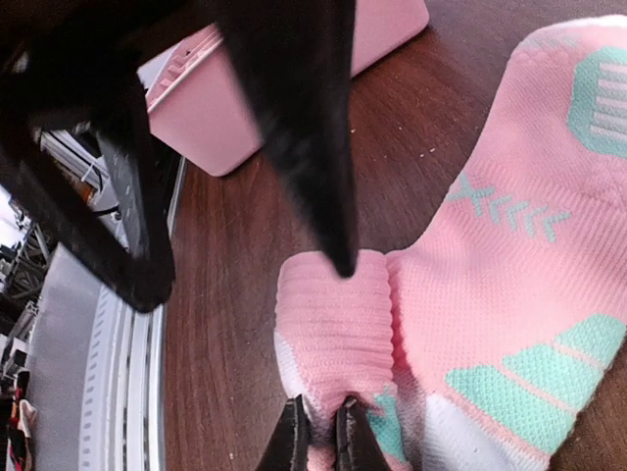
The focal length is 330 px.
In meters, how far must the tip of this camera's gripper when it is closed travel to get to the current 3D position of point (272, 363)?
0.04

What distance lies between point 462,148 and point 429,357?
8.7cm

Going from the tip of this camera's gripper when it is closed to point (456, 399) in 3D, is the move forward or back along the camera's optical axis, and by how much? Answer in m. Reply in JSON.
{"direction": "back", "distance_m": 0.020}

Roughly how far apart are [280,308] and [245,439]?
0.07m

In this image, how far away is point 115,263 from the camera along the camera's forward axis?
0.07 metres

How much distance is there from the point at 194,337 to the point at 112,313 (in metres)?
0.13

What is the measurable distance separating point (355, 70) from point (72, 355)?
37.4cm

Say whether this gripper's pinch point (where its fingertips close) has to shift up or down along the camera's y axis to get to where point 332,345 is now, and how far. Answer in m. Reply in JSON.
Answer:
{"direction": "up", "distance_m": 0.024}

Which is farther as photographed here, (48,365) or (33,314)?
(33,314)

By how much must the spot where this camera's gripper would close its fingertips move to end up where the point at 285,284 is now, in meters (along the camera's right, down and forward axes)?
(-0.011, -0.040, 0.006)

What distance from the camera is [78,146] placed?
1.660 ft

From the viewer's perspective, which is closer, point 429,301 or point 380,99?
point 429,301

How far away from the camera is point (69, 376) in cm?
24.8

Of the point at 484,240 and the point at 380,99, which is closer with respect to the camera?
the point at 484,240

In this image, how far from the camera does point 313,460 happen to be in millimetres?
76

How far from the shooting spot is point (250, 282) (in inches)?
6.36

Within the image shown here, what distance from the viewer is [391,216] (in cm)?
13.3

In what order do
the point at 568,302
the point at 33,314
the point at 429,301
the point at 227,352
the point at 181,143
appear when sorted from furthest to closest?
the point at 33,314 → the point at 181,143 → the point at 227,352 → the point at 429,301 → the point at 568,302

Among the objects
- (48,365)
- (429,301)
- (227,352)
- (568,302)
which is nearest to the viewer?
(568,302)

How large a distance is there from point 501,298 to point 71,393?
0.35 meters

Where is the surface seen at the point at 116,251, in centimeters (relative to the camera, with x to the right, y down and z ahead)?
(-5.0, 0.4, 7.2)

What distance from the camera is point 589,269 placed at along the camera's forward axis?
2.64 inches

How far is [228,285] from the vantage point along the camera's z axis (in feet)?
0.56

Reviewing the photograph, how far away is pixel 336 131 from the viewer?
0.05 m

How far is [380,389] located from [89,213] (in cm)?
8.7

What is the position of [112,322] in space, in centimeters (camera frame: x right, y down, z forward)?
(-17.2, 7.4, 23.5)

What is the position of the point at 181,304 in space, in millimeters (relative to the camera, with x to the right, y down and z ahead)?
(-83, 43, 189)
